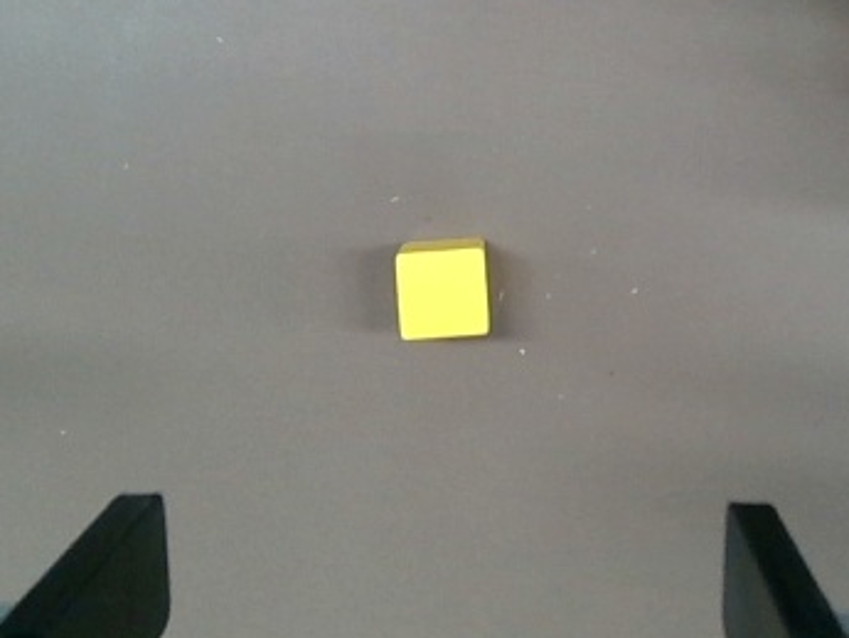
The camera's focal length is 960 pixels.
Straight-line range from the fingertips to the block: 36.9 cm.
